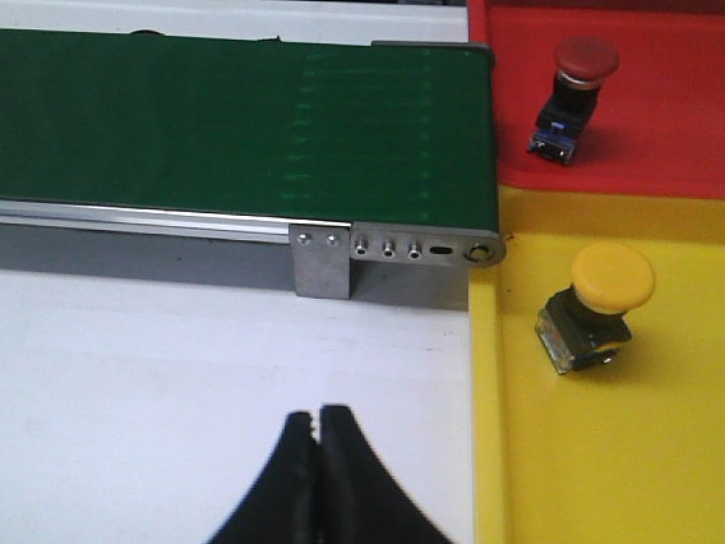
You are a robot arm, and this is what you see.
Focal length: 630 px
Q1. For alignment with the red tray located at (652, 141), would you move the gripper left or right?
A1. Right

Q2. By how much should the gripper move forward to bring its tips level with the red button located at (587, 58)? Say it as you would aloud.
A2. Thirty-one centimetres

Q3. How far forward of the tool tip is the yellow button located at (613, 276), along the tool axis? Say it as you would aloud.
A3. Eighteen centimetres

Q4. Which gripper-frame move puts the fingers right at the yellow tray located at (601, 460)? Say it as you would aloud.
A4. Right: fourteen centimetres / down: thirteen centimetres / forward: eighteen centimetres

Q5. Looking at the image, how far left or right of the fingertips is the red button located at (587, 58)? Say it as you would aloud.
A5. Right: sixteen centimetres

